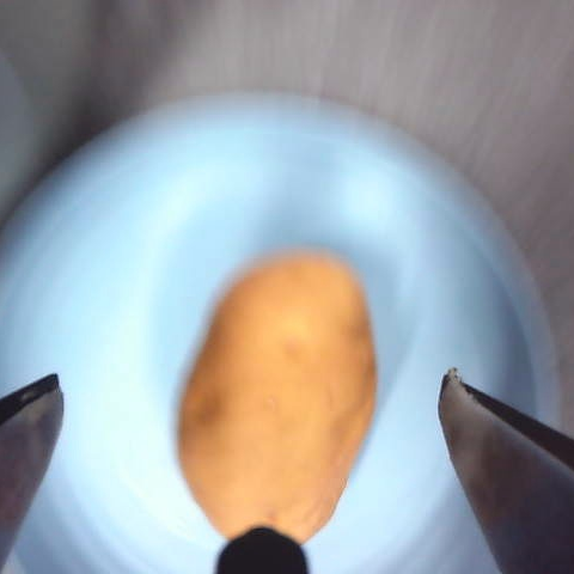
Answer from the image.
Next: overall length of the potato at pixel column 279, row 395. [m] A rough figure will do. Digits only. 0.09
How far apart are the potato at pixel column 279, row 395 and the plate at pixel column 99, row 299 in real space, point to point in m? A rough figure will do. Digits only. 0.10
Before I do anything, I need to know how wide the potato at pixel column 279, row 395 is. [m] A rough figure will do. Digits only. 0.06
